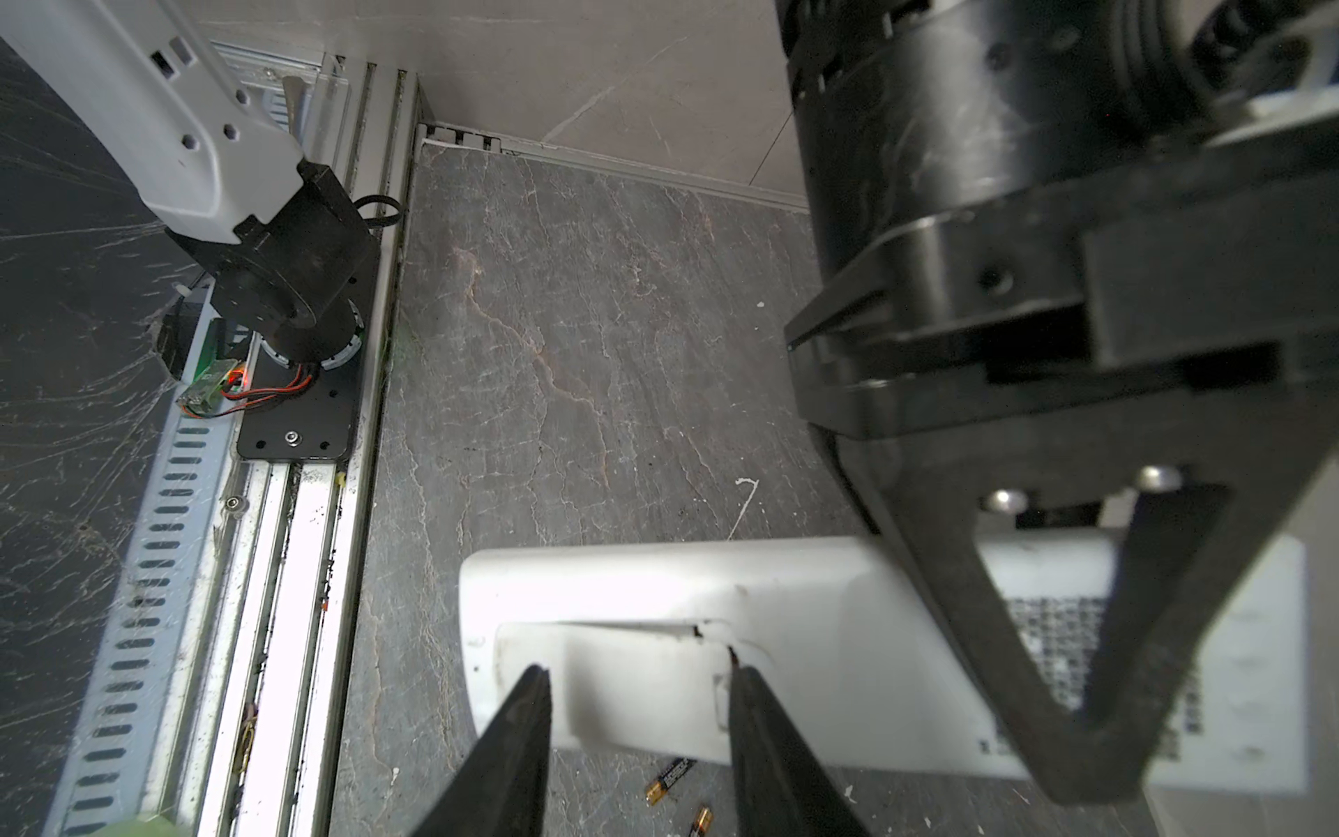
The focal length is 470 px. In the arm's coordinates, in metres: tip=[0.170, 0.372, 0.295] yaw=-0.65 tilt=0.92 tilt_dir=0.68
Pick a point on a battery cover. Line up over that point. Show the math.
Battery cover: pixel (630, 667)
Where the gripper would land: (610, 680)
Gap right in the picture ≈ 0.004 m
Gap up in the picture ≈ 0.003 m
Picture right, in the arm's axes = (cos(yaw), sin(yaw)) = (cos(-0.65), sin(-0.65)) = (0.796, -0.605)
Picture up, in the arm's axes = (-sin(yaw), cos(yaw)) = (0.605, 0.796)
Move = gap right * picture right + gap up * picture up = 0.004 * (0.796, -0.605) + 0.003 * (0.605, 0.796) = (0.005, 0.000) m
Target = tip + move = (0.170, 0.372) + (0.005, 0.000) = (0.175, 0.372) m
Distance to move = sqrt(0.005^2 + 0.000^2) = 0.005 m
Lined up to begin with (within 0.02 m)? 0.005 < 0.02, so yes
